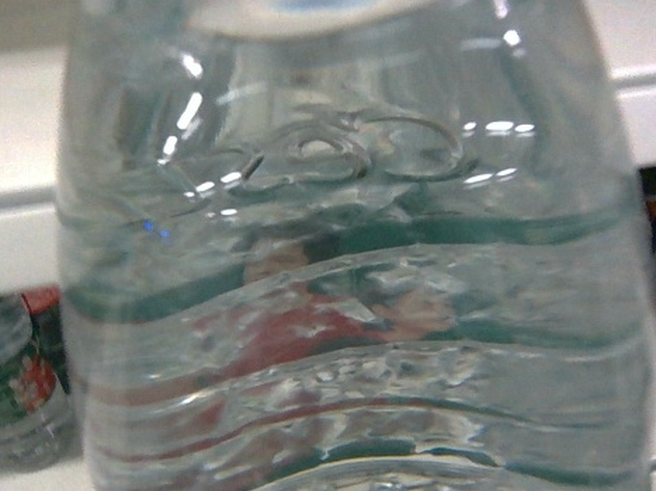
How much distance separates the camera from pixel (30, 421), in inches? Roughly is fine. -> 15 in
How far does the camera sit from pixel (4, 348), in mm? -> 339 mm
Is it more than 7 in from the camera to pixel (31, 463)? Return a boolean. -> true
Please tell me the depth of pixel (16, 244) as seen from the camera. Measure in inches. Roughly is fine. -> 7 in
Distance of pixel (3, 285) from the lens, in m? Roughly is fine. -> 0.19 m
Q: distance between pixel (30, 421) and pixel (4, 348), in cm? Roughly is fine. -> 7 cm
